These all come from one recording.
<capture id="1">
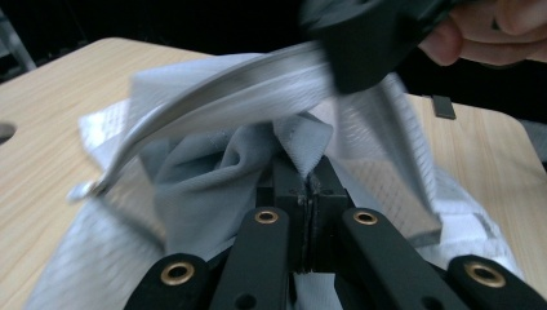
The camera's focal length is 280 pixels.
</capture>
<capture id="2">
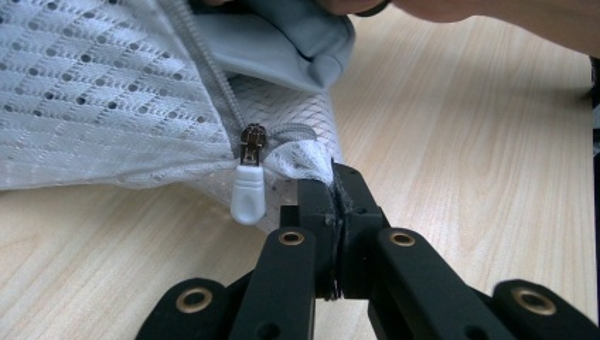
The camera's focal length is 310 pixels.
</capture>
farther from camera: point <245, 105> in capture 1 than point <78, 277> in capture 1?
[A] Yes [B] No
B

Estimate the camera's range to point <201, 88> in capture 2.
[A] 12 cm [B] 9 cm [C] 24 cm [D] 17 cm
B

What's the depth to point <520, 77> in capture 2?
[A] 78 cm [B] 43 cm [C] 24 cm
C

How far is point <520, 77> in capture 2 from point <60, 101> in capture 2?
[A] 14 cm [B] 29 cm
B

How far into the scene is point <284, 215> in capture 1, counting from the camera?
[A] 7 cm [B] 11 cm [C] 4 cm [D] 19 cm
A

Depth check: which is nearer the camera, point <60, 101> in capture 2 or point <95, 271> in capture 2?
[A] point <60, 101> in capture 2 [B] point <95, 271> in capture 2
A

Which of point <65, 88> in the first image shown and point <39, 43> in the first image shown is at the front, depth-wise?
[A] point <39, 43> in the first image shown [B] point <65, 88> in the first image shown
B

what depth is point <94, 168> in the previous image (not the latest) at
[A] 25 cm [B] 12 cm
A

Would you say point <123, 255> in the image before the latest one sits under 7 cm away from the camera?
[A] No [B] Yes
A

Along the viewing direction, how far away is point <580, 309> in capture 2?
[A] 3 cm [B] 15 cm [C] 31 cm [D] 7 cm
B

